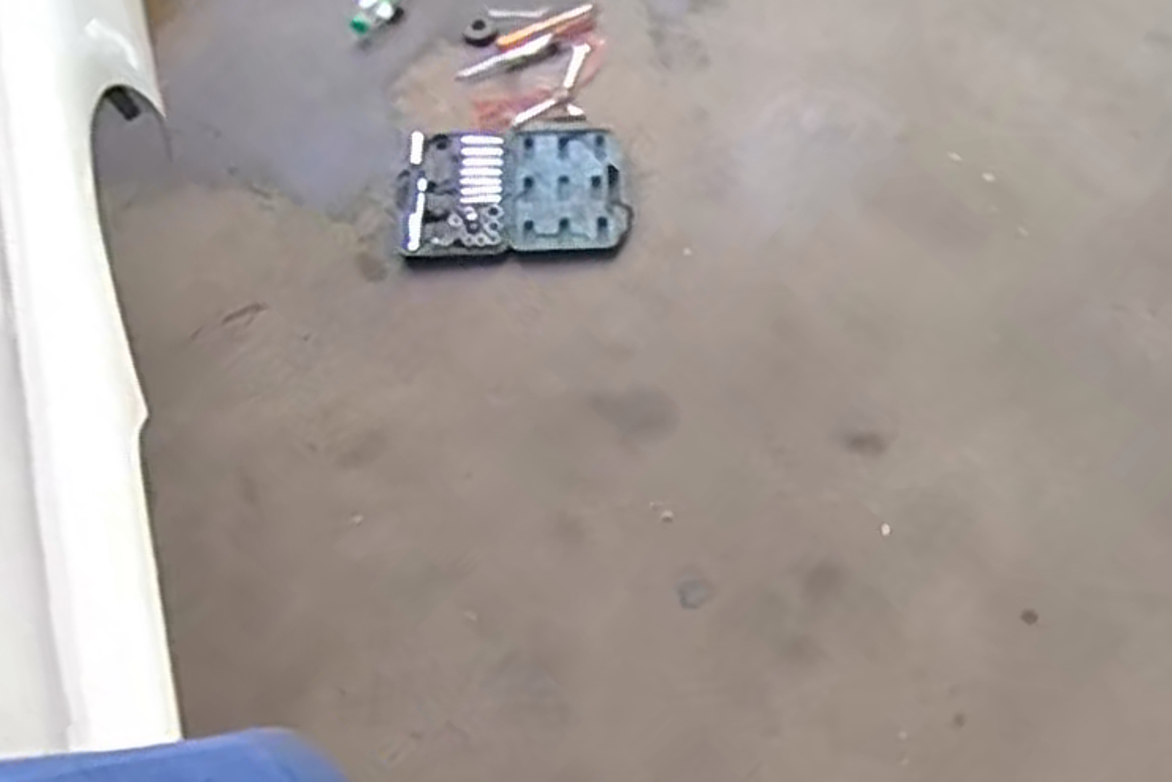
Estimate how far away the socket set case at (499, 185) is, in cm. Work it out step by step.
Edges: (397, 196), (628, 188)
Actual size ≈ 38.1 cm
Apparent size = √((628 - 397)² + (196 - 188)²) = 231 px
Focal length ≈ 1070 px
Distance = focal length · actual size / apparent size = 1070 · 38.1 / 231 = 176.5 cm
